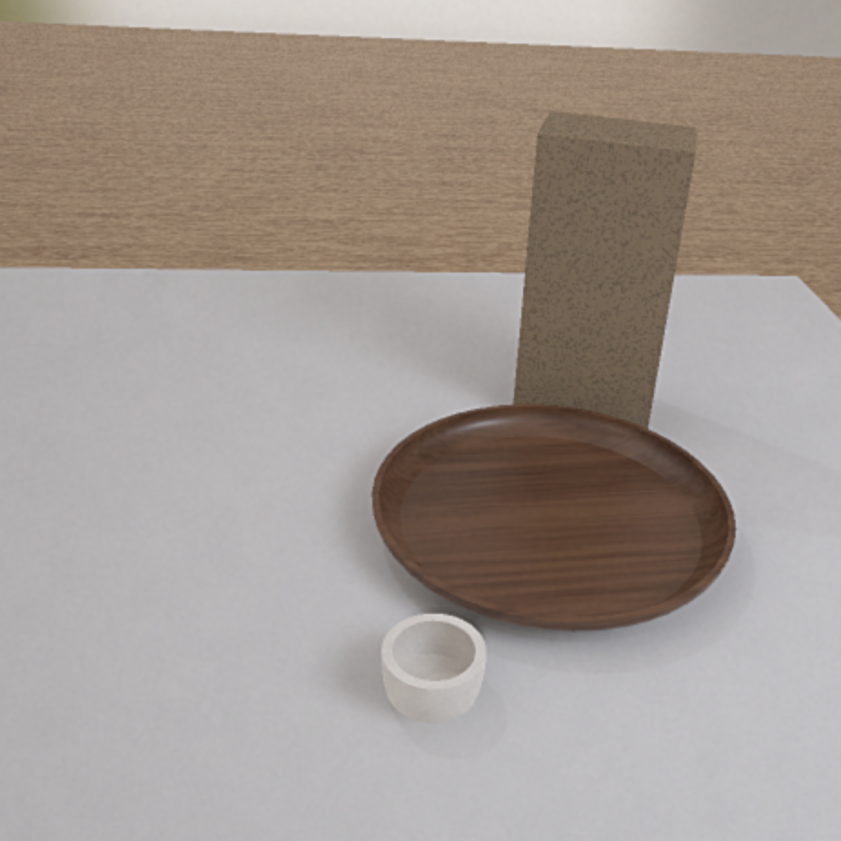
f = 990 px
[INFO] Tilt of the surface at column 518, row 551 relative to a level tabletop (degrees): 0
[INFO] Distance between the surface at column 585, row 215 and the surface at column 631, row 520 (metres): 0.14
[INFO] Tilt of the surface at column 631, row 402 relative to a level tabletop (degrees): 90
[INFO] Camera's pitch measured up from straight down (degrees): 58
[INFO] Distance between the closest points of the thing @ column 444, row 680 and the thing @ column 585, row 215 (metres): 0.18
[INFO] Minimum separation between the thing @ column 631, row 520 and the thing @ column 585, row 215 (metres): 0.01
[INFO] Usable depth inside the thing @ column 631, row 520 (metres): 0.01
